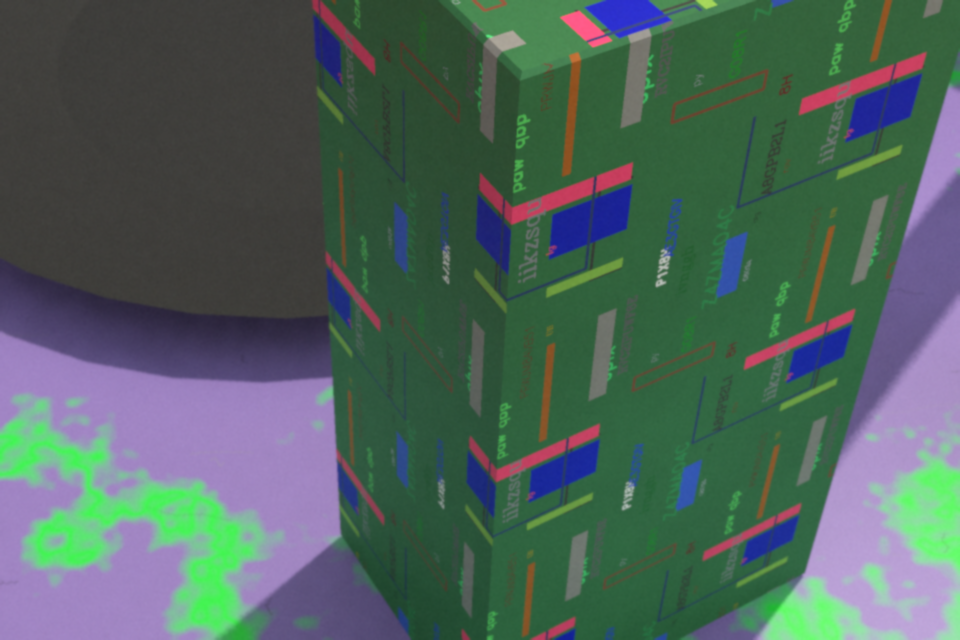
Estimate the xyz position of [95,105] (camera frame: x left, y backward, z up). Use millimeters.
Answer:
(117, -480, 65)

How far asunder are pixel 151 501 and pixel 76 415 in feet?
0.116

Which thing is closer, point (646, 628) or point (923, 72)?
point (923, 72)

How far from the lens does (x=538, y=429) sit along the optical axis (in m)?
0.268

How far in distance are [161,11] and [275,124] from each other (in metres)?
0.072

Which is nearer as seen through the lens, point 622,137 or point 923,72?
point 622,137

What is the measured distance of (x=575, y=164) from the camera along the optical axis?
22.9 centimetres

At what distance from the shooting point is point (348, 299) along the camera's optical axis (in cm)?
30.6

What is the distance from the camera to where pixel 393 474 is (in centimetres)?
32.0

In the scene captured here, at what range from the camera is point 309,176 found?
45.9cm

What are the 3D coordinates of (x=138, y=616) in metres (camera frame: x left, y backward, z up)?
(0.077, -0.354, -0.067)

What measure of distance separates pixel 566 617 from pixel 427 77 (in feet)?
0.420

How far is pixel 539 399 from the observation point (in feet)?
0.862

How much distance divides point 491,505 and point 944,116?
0.914 feet

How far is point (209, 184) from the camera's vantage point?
45.5 centimetres

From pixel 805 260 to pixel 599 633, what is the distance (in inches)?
3.82

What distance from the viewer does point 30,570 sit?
1.188ft

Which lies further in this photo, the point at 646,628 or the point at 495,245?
the point at 646,628

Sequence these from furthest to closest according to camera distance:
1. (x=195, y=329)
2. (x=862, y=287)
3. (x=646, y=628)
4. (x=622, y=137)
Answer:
(x=195, y=329) → (x=646, y=628) → (x=862, y=287) → (x=622, y=137)

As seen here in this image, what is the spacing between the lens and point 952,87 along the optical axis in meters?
0.507

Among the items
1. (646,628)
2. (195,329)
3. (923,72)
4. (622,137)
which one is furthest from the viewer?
(195,329)

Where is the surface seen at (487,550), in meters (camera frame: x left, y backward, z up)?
(-0.001, -0.288, -0.042)

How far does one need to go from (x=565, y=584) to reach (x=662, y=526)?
0.023 metres
